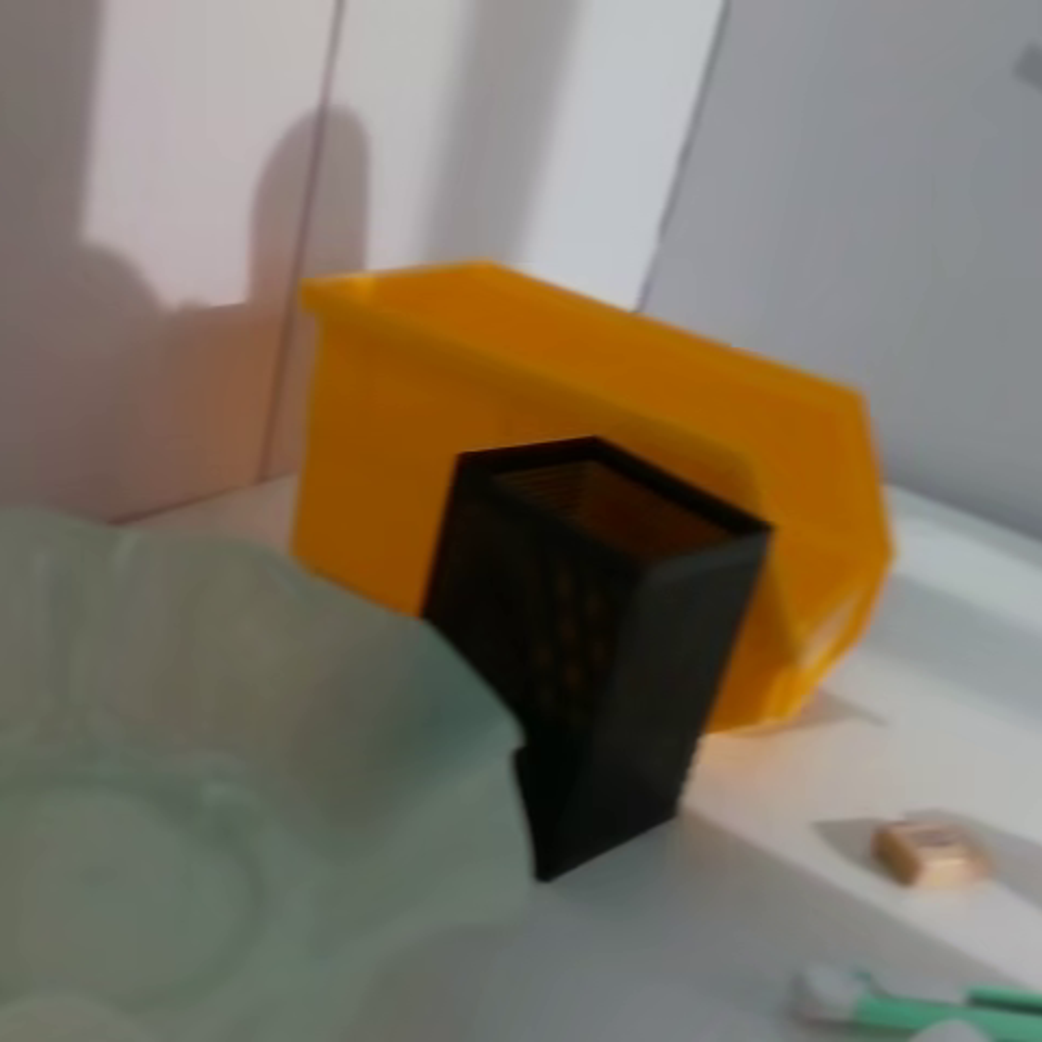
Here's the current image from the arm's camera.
Of the trash can at pixel (411,435) and the fruit plate at pixel (87,650), the one farther from the camera is the trash can.
The true width of the eraser at pixel (932,854) is 3 centimeters.
The art knife at pixel (997,1001) lies at a distance from the eraser at pixel (932,854) of about 7 centimeters.
Measured point to point, the trash can at pixel (411,435) and the fruit plate at pixel (87,650) are 15 centimeters apart.
